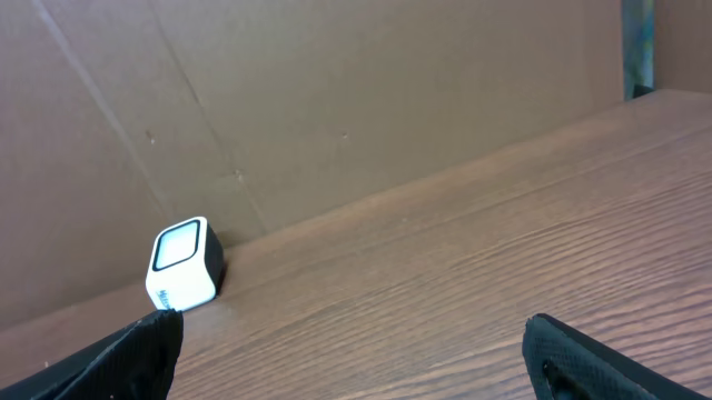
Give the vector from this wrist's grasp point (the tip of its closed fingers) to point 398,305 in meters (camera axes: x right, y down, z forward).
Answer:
(0.049, 0.077, 0.284)

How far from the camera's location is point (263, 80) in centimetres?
56.9

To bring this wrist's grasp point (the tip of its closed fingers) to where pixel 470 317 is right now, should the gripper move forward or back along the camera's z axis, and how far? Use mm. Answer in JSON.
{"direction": "forward", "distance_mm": 237}

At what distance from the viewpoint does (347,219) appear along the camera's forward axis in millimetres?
601

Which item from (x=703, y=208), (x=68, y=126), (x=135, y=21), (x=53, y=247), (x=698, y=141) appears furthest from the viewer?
(x=53, y=247)

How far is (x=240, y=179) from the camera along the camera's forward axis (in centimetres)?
62.8

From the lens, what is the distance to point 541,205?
0.45 m

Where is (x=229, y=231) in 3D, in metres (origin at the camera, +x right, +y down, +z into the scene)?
(-0.226, 0.061, 0.663)

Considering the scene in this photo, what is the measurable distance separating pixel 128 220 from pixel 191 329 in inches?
11.24

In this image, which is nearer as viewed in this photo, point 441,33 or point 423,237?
point 423,237

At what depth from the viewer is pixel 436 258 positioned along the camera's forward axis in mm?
427

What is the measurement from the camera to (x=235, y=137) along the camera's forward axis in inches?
23.59

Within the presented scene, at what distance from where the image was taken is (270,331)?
1.353 ft

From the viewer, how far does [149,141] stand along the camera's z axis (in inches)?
23.21

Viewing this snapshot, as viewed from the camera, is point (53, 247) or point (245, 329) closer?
point (245, 329)

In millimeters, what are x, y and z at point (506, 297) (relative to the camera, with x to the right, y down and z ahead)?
(145, 93, 338)

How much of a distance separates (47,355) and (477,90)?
31.56 inches

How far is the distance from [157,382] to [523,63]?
66.2cm

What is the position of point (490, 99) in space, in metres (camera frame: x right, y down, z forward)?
(0.233, -0.169, 0.611)

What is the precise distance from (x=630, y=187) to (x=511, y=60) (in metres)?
0.28

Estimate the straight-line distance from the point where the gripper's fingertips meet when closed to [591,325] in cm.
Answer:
27.4

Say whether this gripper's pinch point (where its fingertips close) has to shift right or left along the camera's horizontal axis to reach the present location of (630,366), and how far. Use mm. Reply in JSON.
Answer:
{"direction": "right", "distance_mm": 50}

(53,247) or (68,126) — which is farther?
(53,247)

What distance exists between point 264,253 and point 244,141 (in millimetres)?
190

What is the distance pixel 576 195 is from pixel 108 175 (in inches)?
27.88

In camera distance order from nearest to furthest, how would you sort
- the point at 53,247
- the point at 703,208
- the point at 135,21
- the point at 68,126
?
1. the point at 703,208
2. the point at 135,21
3. the point at 68,126
4. the point at 53,247

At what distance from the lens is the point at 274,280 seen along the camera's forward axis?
51.0 cm
